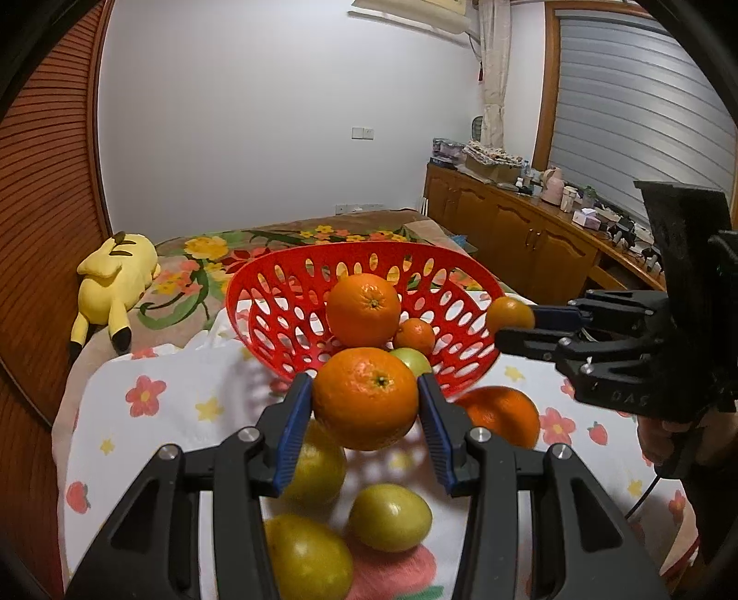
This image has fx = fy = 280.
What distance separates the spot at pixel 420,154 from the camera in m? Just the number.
2.07
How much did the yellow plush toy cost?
The photo doesn't show a price, so I can't tell what the toy cost.
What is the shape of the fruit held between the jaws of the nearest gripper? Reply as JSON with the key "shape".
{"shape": "round"}
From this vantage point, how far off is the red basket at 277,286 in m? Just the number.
0.29
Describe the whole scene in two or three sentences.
A gripper with dark jaws holds an orange fruit in front of a red perforated basket, while a second, hand-held gripper on the right grasps a smaller orange fruit. More orange and green fruits sit in the basket and on a white cloth patterned with flowers and strawberries. Behind them are a yellow plush toy, a flowery cover, a plain pale wall and a long wooden cabinet under a window with closed blinds.
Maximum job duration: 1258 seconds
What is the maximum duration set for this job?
1258 seconds
